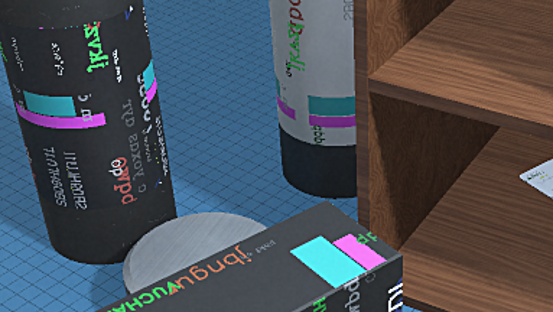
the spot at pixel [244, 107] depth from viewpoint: 0.729 m.
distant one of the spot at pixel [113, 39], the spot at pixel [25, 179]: The spot at pixel [25, 179].
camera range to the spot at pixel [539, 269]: 0.545 m.
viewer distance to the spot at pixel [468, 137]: 0.622 m.
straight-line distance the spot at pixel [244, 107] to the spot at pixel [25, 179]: 0.160 m.
